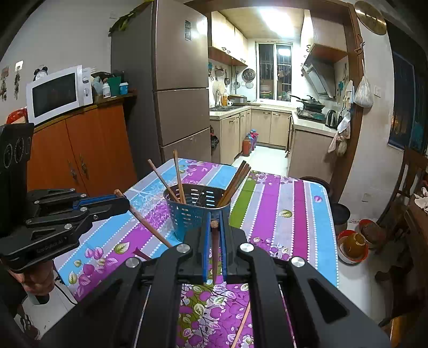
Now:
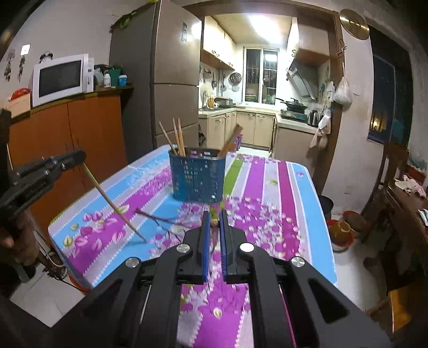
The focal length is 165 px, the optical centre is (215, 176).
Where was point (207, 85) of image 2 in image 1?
[220, 83]
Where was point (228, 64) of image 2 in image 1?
[240, 60]
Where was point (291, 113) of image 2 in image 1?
[308, 112]
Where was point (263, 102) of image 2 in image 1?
[278, 98]
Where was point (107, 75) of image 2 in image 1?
[106, 84]
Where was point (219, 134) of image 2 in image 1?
[233, 136]
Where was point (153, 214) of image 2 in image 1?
[152, 255]
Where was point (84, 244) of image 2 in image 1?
[87, 284]
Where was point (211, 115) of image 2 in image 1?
[225, 116]
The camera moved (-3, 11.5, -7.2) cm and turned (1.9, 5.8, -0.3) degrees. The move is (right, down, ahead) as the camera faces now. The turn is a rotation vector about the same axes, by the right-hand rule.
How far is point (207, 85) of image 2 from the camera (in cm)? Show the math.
Match in image 1: (220, 83)
Lens distortion: too large to triangulate
Depth ≈ 277.7 cm
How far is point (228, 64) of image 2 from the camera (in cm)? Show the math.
Match in image 1: (240, 60)
Lens distortion: too large to triangulate
Depth ≈ 255.2 cm
